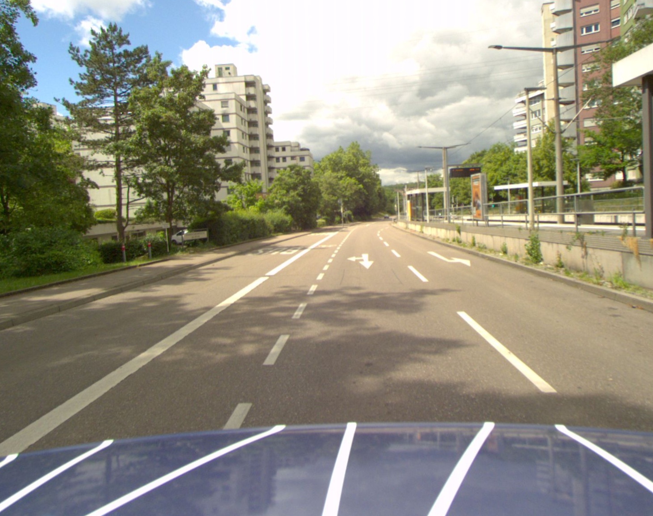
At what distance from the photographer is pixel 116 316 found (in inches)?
311

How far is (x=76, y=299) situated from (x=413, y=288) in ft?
23.9

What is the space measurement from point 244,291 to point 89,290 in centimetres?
390

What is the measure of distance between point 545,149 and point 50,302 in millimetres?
49562

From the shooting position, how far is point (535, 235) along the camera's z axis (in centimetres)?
1059

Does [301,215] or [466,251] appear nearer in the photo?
[466,251]

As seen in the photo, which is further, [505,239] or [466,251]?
[466,251]

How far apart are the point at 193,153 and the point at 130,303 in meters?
13.3

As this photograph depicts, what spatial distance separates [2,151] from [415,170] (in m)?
69.7

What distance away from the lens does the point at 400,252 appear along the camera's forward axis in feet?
57.8

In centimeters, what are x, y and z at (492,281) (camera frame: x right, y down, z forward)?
(402, 55, 962)

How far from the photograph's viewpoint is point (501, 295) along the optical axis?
314 inches

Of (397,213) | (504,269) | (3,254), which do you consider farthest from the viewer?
(397,213)

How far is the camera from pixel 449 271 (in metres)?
11.6

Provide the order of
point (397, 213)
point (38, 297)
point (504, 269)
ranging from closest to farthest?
1. point (38, 297)
2. point (504, 269)
3. point (397, 213)

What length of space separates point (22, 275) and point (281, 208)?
31.0 m

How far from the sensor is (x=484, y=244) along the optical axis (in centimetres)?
1538

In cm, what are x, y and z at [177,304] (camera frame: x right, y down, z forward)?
(-302, 91, 872)

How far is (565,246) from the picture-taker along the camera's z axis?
9118 millimetres

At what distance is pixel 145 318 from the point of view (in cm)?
766

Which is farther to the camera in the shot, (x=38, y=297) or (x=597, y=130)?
(x=597, y=130)

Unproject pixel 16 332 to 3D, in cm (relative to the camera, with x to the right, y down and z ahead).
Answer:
(-493, 115, 701)

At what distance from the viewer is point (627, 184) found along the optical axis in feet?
150
